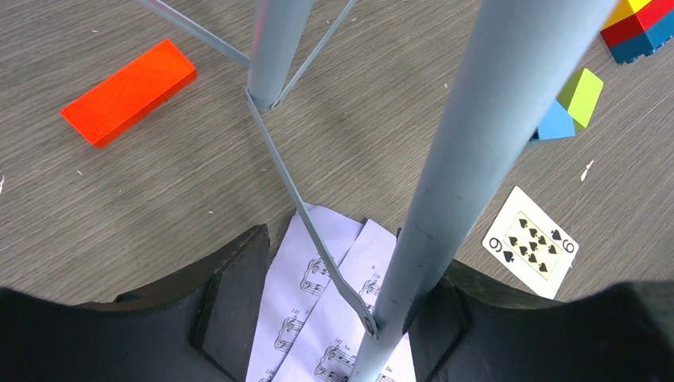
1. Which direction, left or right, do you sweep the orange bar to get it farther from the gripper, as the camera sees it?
Left.
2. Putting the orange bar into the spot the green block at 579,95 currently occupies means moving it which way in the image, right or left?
Right.
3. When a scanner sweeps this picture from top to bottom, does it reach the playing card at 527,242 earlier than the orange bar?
No.
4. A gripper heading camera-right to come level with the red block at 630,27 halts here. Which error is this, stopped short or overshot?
Stopped short.
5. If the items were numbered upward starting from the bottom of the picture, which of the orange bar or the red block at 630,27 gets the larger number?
The red block.
